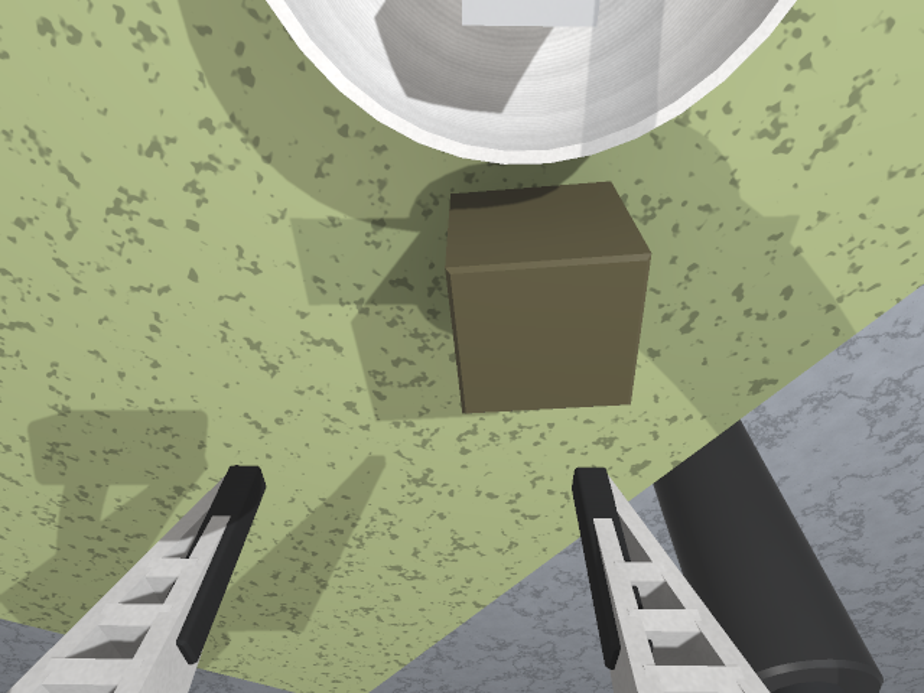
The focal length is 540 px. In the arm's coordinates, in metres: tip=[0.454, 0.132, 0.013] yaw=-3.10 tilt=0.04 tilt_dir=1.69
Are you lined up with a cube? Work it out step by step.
Cube: at (545, 296)
Going straight down, the gripper lands at: (436, 279)
Gap right in the image ≈ 0.029 m
Gap up in the image ≈ 0.022 m (measured in the arm's xy plane; from this camera angle, the point appears below the landing spot)
Image right, in the arm's axes = (cos(yaw), sin(yaw)) = (cos(-3.10), sin(-3.10)) = (-0.999, -0.042)
Image up, in the arm's axes = (-sin(yaw), cos(yaw)) = (0.042, -0.999)
Move = gap right × image right + gap up × image up = 0.029 × (-0.999, -0.042) + 0.022 × (0.042, -0.999) = (-0.028, -0.023) m
Goal = tip + move = (0.454, 0.132) + (-0.028, -0.023) = (0.426, 0.109) m
Distance to move = √((-0.028)² + (-0.023)²) = 0.036 m
Lined up (within 0.02 m)? 0.036 ≥ 0.02, so no
